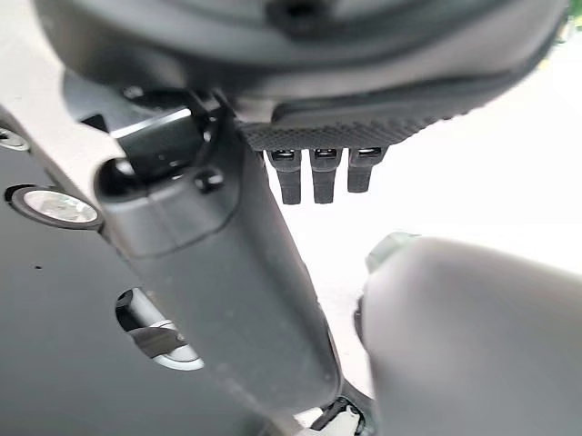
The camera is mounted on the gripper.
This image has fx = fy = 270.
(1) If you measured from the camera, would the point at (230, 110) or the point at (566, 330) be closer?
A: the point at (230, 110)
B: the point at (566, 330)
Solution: A: the point at (230, 110)
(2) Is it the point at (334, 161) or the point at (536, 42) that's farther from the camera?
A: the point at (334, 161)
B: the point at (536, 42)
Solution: A: the point at (334, 161)
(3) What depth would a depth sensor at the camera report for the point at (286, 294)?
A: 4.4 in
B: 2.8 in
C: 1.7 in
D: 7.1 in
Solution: B: 2.8 in
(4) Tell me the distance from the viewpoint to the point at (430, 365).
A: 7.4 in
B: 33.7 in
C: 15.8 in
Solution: A: 7.4 in
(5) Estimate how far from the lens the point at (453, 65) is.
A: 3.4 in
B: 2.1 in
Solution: B: 2.1 in
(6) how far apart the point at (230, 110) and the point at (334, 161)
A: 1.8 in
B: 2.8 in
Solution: B: 2.8 in
